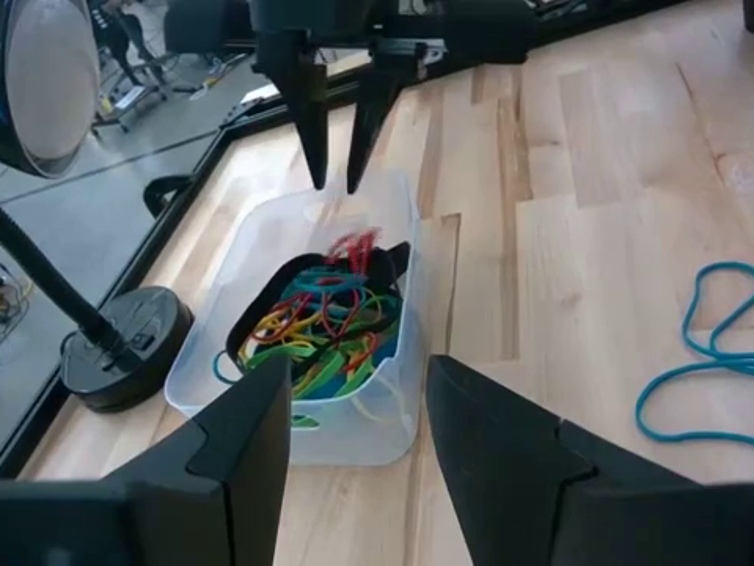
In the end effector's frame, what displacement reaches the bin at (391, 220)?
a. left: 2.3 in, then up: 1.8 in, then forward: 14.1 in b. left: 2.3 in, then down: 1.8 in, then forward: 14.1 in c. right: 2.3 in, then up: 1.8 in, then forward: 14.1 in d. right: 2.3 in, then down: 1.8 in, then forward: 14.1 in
d. right: 2.3 in, then down: 1.8 in, then forward: 14.1 in
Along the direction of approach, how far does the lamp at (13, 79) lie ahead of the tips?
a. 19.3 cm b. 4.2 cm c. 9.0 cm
a. 19.3 cm
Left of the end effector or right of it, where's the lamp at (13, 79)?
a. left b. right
a. left
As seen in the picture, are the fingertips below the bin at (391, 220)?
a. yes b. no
a. yes
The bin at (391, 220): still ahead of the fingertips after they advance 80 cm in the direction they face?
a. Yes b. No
b. No
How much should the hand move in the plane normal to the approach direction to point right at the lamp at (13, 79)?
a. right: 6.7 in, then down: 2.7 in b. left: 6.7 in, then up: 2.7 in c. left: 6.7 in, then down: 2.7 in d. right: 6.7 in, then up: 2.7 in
b. left: 6.7 in, then up: 2.7 in
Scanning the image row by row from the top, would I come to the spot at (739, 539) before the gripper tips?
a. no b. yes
a. no
